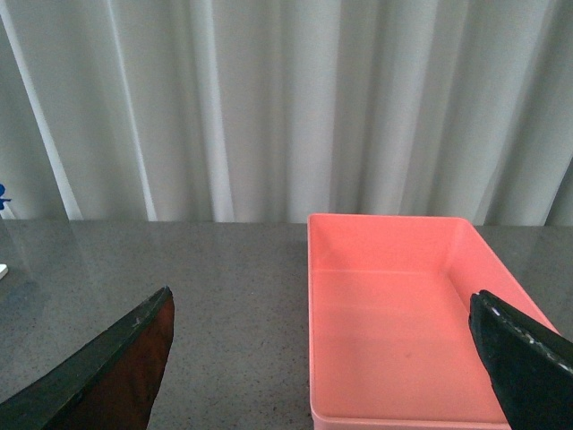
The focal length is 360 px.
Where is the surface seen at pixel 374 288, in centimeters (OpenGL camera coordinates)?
(13.2, -10.3, -53.7)

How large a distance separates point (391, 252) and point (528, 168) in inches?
13.33

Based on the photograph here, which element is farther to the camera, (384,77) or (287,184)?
(287,184)

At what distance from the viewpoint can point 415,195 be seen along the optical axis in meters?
0.698

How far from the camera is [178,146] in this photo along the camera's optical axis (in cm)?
66.9

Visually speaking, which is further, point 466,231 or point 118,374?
point 466,231

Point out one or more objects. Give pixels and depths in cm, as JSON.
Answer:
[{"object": "bin", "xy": [403, 313], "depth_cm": 49.0}]

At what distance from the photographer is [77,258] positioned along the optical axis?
611 millimetres

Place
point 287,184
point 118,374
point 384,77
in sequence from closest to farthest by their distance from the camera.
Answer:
point 118,374, point 384,77, point 287,184

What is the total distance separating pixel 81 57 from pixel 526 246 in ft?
2.783

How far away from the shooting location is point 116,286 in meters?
0.546

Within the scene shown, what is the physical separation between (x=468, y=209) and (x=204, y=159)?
51.6 cm

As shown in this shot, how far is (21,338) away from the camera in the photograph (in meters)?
0.457

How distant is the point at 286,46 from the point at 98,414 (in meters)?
0.595

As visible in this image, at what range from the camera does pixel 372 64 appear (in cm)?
58.4

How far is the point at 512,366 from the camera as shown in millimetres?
82

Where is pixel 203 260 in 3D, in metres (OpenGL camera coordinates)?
(-0.141, -0.069, -0.605)

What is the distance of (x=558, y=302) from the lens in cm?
51.5
